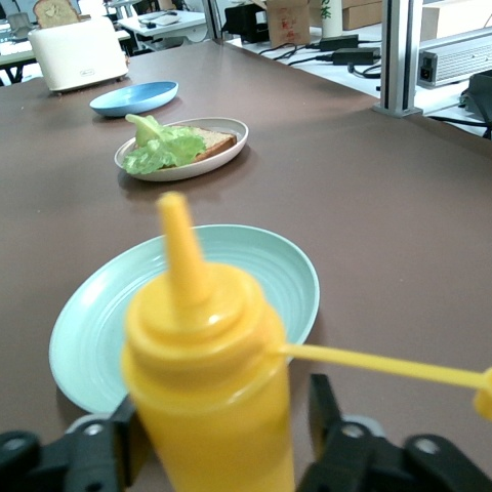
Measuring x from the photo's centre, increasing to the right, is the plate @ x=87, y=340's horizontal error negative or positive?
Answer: negative
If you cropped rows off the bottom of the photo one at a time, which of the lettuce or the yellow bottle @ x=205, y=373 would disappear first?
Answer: the yellow bottle
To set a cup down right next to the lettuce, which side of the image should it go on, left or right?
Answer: left
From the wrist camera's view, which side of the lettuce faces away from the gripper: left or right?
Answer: left
